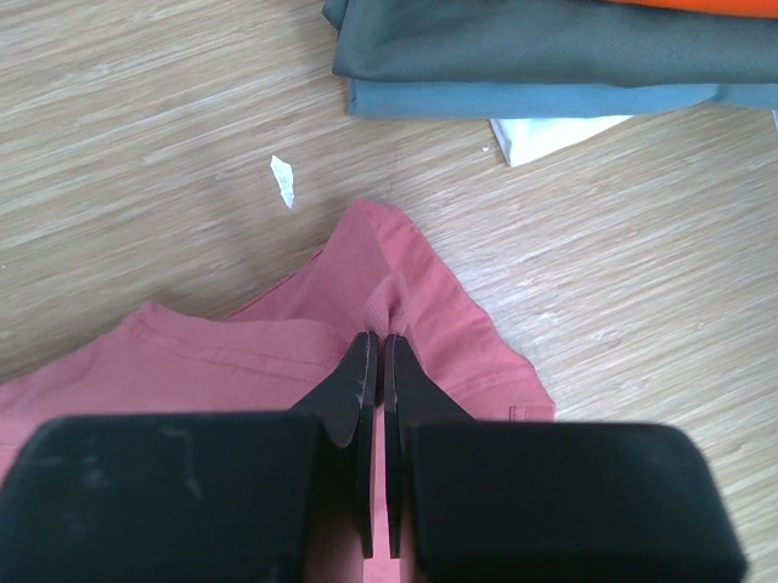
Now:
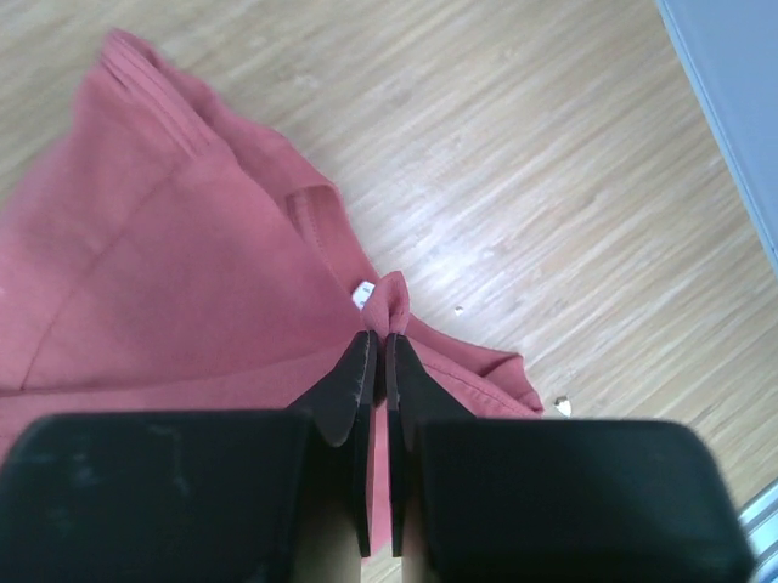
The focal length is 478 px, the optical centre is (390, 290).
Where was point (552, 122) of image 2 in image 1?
[720, 382]
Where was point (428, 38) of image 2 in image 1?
[645, 303]
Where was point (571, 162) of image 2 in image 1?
[728, 415]
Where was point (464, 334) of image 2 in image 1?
hidden
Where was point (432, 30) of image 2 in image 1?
[649, 298]
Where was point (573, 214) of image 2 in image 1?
[719, 456]
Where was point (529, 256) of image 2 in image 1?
hidden
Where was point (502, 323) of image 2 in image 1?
hidden
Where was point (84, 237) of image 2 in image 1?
hidden
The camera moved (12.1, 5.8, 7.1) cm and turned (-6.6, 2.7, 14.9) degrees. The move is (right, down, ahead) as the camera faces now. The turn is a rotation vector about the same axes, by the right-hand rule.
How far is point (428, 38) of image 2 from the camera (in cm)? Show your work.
Match in image 1: (645, 303)
Lens distortion: small
Without the rotation = (645, 303) rotated by (6.6, -2.7, -14.9) degrees = (607, 186)
Parallax in x = 607 - 428 = 179 px
Pixels from centre = 607 - 390 = 217 px
Depth = (focal length * move right - pixels from centre * move ahead) / parallax = (478 * 12.1 - 217 * 7.1) / 179 = (5783.8 - 1540.7) / 179 = 4243.1 / 179 = 23.7 cm
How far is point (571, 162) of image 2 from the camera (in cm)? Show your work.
Match in image 1: (728, 415)
Lens distortion: small
Without the rotation = (728, 415) rotated by (6.6, -2.7, -14.9) degrees = (704, 272)
Parallax in x = 704 - 571 = 133 px
Pixels from centre = 704 - 390 = 314 px
Depth = (focal length * move right - pixels from centre * move ahead) / parallax = (478 * 12.1 - 314 * 7.1) / 133 = (5783.8 - 2229.4) / 133 = 3554.4 / 133 = 26.7 cm
